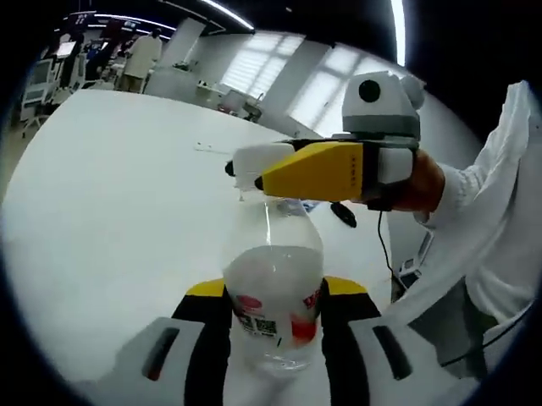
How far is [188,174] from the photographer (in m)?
0.298

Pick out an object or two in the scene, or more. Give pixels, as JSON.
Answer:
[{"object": "white table", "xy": [110, 203]}]

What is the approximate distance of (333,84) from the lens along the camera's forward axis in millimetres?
2332

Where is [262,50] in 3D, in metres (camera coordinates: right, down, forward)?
(-0.327, -3.432, 2.969)

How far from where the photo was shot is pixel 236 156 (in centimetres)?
8.2

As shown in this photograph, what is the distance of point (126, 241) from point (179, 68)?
3709 millimetres

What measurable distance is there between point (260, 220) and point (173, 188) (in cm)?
22.8

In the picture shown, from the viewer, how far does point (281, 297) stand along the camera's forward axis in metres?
0.074

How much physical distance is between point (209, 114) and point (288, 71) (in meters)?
2.832

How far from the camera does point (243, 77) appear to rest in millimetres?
3305

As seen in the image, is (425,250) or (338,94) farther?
(338,94)

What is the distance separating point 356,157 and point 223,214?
23.0 cm

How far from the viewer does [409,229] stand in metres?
1.947

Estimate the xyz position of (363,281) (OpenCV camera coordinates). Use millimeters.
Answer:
(183, 168, 315)

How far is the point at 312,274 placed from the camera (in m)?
0.078

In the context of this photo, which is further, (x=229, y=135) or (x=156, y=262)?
(x=229, y=135)

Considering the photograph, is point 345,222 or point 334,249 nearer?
point 334,249

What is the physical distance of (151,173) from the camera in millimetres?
239
